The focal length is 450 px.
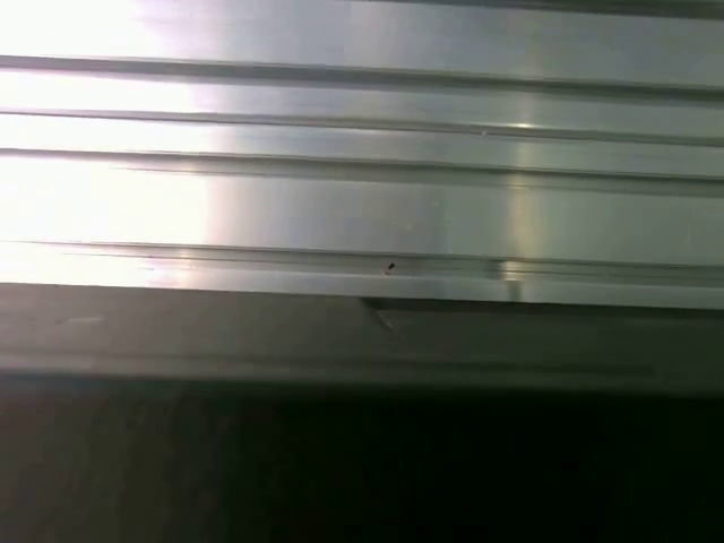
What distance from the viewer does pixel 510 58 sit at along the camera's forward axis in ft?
0.61

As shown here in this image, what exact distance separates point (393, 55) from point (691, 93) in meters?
0.13

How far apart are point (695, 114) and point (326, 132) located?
0.16m

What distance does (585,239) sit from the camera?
7.88 inches

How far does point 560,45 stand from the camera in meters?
0.19

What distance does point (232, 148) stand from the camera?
0.19m

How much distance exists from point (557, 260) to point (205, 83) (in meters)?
0.17

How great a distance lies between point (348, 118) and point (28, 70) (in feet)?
0.44

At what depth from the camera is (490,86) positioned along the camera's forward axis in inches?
7.38

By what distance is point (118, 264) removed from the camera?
196 millimetres

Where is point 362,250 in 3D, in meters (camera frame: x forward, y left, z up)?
(0.199, -0.001, 0.012)

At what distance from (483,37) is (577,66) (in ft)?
0.14

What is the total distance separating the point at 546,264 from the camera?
20.0 cm

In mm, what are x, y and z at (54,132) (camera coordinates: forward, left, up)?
(186, 129, 61)

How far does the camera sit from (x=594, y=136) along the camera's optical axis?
0.620 ft

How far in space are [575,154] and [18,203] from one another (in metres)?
0.24

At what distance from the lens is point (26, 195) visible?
193mm

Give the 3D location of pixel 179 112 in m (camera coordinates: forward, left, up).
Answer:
(0.187, 0.076, 0.069)
